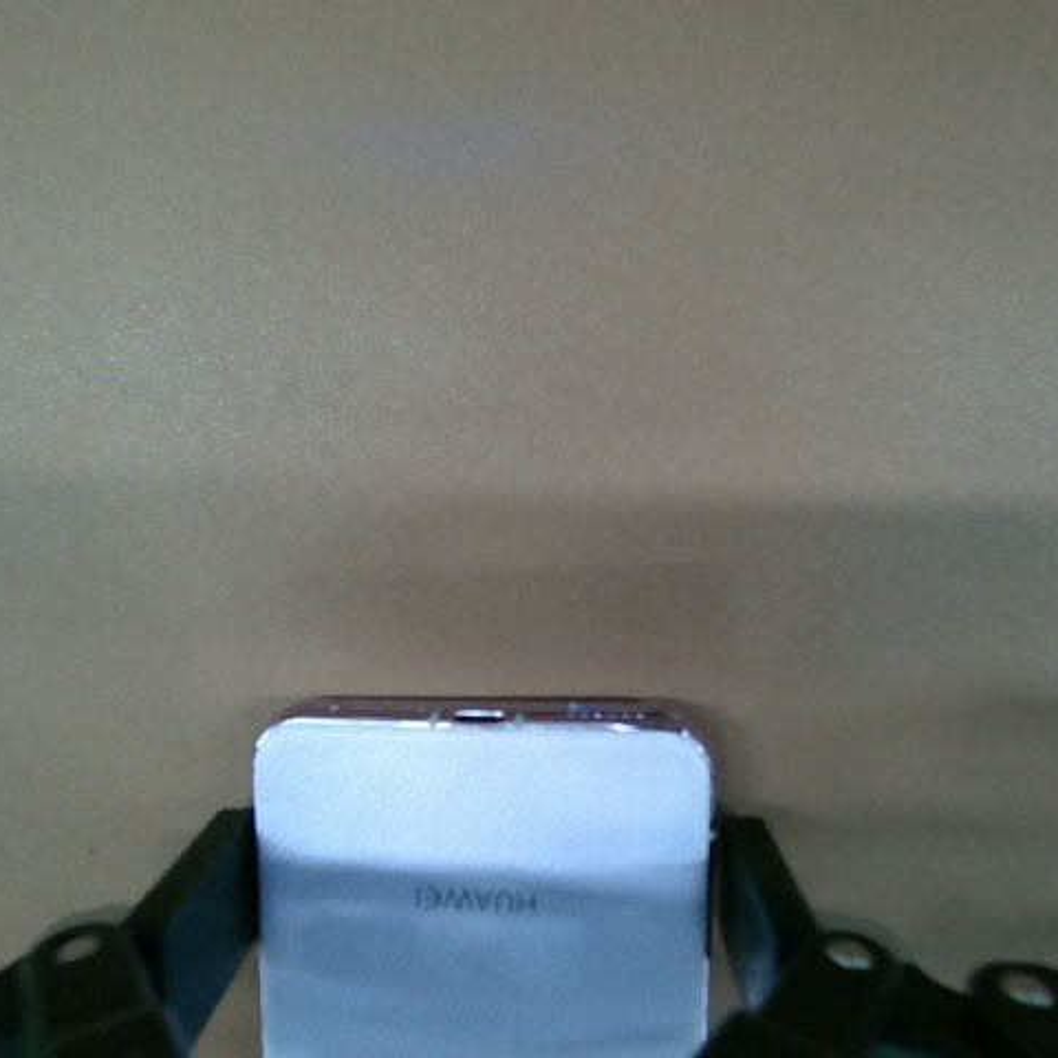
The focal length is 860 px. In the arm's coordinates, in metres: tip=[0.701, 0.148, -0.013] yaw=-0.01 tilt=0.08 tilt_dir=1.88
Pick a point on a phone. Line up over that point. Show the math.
Phone: pixel (486, 869)
Where the gripper would land: (500, 842)
Offset right in the picture ≈ 0.000 m
Offset up in the picture ≈ 0.006 m, after correcting for the viewing angle (in raw pixels, the point is below the landing spot)
Picture right, in the arm's axes = (cos(yaw), sin(yaw)) = (cos(-0.01), sin(-0.01)) = (1.000, -0.010)
Picture up, in the arm's axes = (-sin(yaw), cos(yaw)) = (0.010, 1.000)
Move = offset right * picture right + offset up * picture up = 0.000 * (1.000, -0.010) + 0.006 * (0.010, 1.000) = (0.000, 0.006) m
Goal = tip + move = (0.701, 0.148) + (0.000, 0.006) = (0.701, 0.154) m
Distance to move = sqrt(0.000^2 + 0.006^2) = 0.006 m
Lined up to begin with (within 0.02 m)? 0.006 < 0.02, so yes
